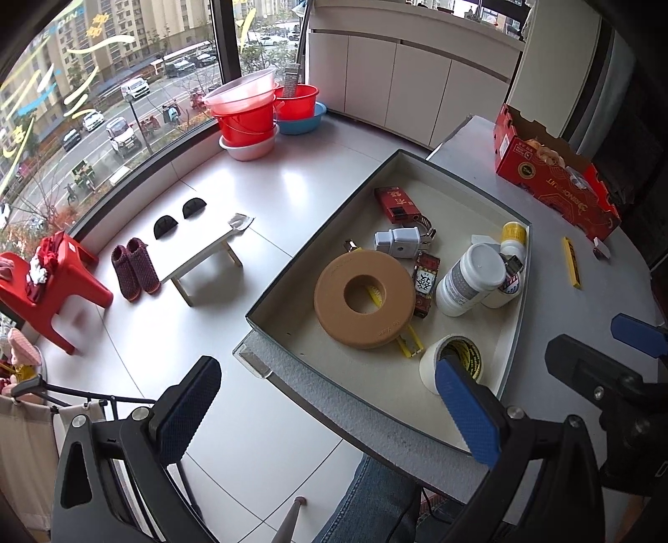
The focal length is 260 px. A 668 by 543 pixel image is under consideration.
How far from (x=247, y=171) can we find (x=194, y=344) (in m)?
0.865

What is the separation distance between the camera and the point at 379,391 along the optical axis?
0.626ft

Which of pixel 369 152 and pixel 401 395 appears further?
pixel 369 152

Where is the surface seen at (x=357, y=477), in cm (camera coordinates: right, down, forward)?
(4.3, 27.5, 29.1)

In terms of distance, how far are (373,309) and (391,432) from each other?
0.107m

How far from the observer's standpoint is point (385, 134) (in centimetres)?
132.5

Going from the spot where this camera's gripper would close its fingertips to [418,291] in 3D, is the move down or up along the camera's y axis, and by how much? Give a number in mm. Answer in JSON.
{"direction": "up", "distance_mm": 29}

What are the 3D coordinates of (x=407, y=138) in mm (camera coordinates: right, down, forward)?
(450, -831, 1233)

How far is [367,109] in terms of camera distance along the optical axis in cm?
122.1

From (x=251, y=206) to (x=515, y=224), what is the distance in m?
0.995

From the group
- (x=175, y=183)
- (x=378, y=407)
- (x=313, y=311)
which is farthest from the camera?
(x=175, y=183)

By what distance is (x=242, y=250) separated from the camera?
0.918 meters

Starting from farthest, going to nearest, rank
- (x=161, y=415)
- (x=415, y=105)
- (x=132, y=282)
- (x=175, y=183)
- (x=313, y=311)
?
(x=175, y=183) > (x=415, y=105) > (x=132, y=282) > (x=313, y=311) > (x=161, y=415)

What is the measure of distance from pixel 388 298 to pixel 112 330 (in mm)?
1074

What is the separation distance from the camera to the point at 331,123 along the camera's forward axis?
138.5 cm

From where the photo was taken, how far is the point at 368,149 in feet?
4.083

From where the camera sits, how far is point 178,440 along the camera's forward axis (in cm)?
6.5

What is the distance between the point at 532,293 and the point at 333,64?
1.551 m

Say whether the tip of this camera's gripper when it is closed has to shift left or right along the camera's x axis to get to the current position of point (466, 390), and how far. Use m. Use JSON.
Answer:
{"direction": "right", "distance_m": 0.051}

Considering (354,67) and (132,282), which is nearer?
(132,282)

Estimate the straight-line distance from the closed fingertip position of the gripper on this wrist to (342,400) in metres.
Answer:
0.082

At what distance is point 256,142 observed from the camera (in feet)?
3.619

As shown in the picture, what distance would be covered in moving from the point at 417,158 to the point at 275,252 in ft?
2.279

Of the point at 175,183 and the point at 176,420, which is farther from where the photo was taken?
the point at 175,183

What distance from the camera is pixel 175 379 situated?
2.247 ft

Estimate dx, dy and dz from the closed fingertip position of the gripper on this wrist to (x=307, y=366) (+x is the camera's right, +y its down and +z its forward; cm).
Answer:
(-1.4, 2.1, 4.0)

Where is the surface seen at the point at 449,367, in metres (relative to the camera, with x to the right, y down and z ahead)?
(0.051, 0.035, 0.096)
